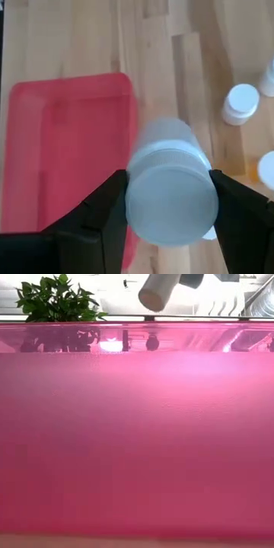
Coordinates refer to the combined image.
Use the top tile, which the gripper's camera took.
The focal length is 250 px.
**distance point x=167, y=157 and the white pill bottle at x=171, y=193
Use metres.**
about 0.014 m

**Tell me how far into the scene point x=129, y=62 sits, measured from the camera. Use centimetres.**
about 41.0 cm

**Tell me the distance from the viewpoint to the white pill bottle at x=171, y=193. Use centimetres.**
about 8.9 cm

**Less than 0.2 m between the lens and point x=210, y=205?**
yes

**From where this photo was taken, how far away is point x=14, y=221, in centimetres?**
about 36.1 cm

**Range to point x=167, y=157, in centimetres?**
about 9.3 cm

